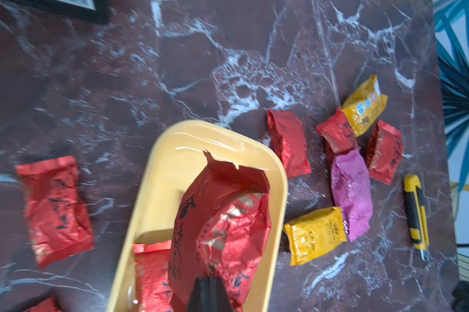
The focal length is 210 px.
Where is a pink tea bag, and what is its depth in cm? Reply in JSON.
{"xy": [349, 176], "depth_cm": 32.2}
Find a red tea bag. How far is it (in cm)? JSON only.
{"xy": [56, 213], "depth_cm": 20.1}
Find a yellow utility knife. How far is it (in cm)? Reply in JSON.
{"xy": [413, 192], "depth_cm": 40.4}
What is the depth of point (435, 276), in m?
0.435
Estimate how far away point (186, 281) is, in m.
0.102
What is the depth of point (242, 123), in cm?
31.2
